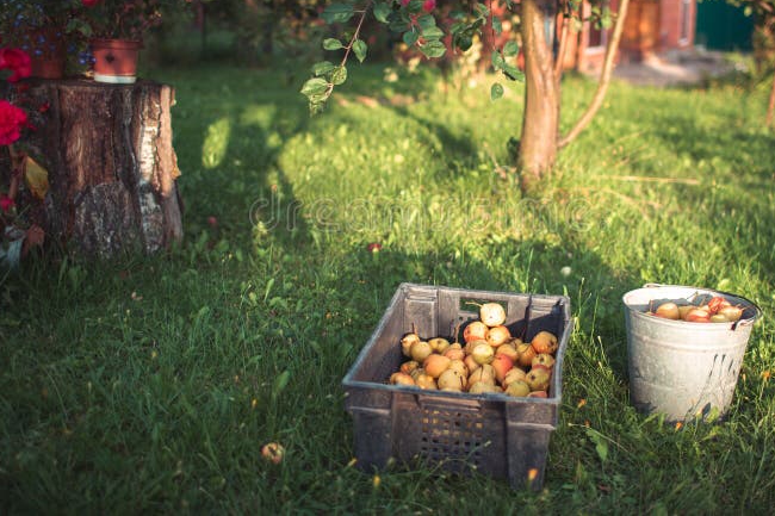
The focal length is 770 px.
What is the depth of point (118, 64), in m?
3.799
